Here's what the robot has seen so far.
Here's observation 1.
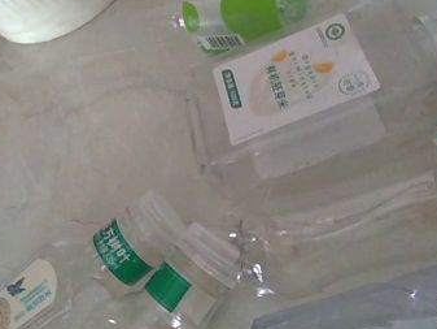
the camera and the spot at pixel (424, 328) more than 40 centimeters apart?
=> no
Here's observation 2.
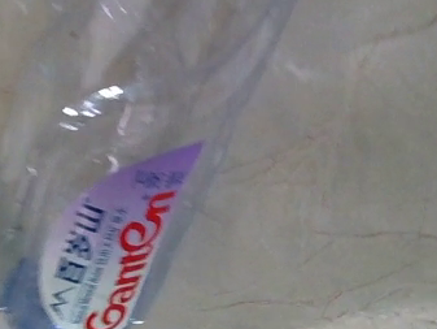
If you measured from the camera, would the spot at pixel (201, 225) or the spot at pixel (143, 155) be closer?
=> spot at pixel (143, 155)
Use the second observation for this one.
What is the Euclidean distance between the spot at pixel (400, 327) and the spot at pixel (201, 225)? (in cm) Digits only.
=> 6.2
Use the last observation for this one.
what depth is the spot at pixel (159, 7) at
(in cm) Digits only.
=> 15.0
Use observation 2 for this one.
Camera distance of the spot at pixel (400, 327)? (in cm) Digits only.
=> 14.3
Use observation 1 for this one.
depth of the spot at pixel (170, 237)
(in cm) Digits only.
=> 30.2
